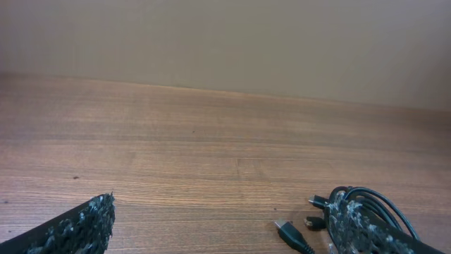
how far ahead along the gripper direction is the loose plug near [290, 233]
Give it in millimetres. 111 mm.
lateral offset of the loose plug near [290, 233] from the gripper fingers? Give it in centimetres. 7.5 cm to the right.
